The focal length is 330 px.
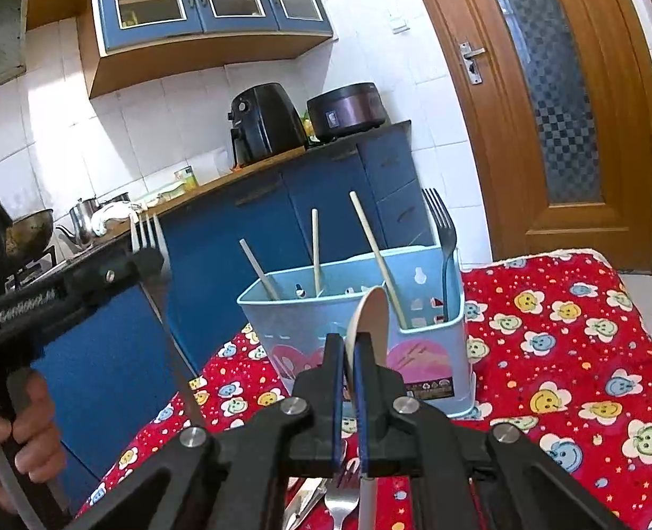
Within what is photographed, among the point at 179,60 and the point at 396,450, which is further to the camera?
the point at 179,60

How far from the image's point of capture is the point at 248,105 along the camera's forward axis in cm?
101.9

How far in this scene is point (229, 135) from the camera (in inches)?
50.90

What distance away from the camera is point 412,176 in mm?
1407

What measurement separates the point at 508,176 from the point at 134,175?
4.804 ft

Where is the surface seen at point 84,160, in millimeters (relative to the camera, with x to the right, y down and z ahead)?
(-853, -357, 867)

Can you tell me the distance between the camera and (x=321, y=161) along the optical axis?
99.1cm

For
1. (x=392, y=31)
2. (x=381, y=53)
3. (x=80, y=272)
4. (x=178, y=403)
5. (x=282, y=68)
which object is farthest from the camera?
(x=282, y=68)

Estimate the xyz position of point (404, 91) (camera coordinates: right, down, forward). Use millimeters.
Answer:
(344, -779, 1278)

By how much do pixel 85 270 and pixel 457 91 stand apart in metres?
1.374

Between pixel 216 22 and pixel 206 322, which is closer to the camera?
pixel 206 322

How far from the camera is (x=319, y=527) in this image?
185 mm

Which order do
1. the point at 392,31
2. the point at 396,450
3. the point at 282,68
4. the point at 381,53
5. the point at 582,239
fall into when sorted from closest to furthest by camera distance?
the point at 396,450 → the point at 582,239 → the point at 392,31 → the point at 381,53 → the point at 282,68

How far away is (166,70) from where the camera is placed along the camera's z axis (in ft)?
3.251

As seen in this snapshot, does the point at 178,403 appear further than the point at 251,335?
No

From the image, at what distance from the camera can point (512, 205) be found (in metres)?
1.202

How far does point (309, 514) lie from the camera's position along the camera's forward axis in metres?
0.197

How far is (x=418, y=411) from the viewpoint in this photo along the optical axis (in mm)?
75

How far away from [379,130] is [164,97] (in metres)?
0.881

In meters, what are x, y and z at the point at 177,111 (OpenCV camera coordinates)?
(-0.609, -0.610, 1.110)

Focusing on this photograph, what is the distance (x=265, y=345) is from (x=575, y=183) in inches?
51.62

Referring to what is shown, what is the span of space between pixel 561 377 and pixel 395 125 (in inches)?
48.96

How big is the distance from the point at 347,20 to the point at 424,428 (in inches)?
66.02
